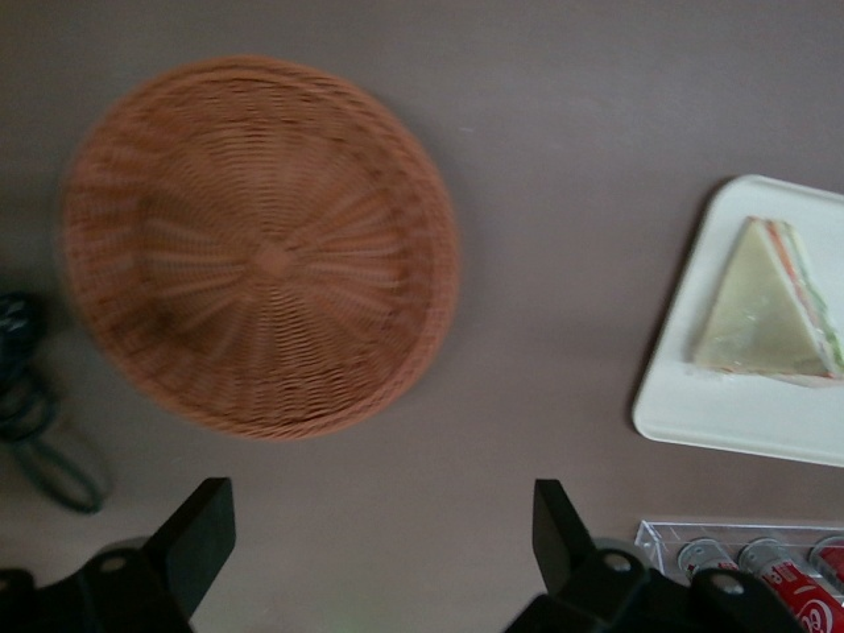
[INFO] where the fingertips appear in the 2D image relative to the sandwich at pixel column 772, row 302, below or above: below
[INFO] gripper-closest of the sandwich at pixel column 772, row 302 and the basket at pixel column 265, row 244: the basket
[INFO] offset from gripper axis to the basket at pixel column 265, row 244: left 117 mm, then up 73 mm
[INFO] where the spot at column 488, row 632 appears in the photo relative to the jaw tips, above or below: below
